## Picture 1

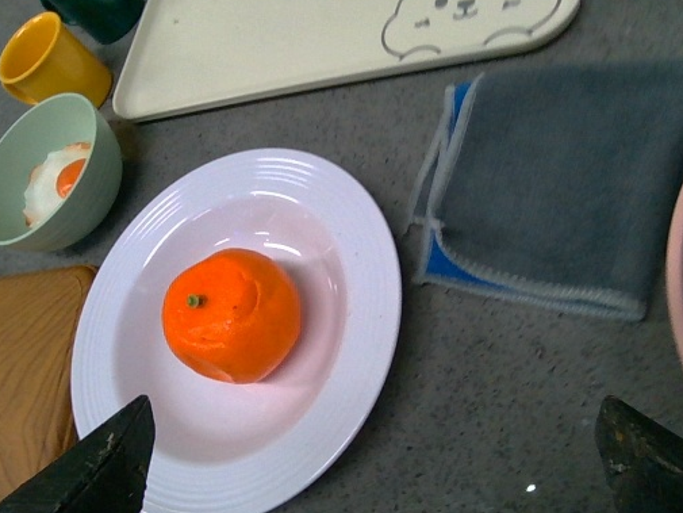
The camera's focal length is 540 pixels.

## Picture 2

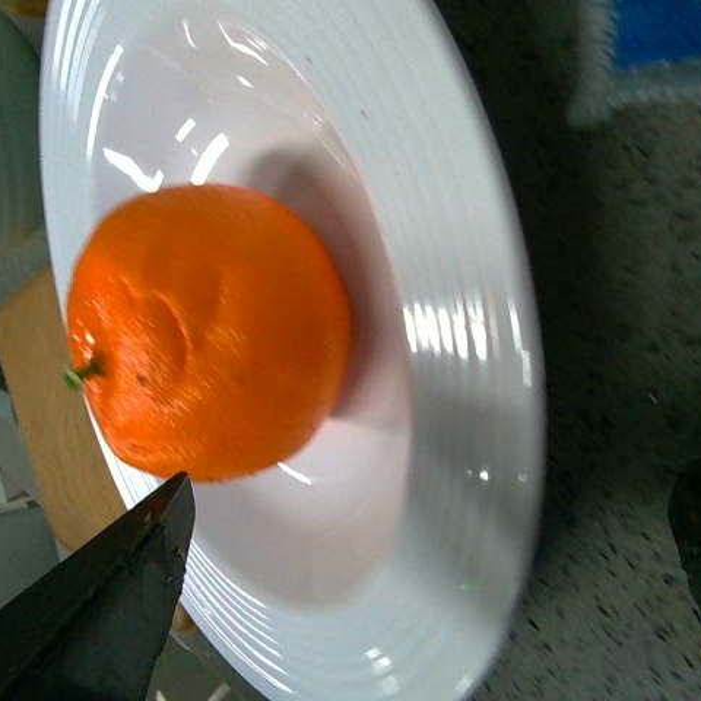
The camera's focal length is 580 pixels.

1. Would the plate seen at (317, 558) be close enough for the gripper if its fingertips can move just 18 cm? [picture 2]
yes
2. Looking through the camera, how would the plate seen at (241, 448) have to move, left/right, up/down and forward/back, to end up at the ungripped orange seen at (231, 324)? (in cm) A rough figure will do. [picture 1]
left by 0 cm, then up by 7 cm, then back by 1 cm
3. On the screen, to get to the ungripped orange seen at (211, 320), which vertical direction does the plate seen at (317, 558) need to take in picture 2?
up
